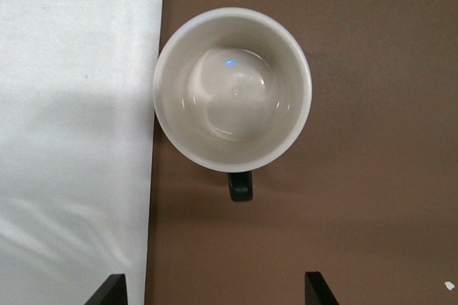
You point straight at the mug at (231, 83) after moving 8 mm right and 119 mm up.
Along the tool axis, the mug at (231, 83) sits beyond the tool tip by 110 mm.
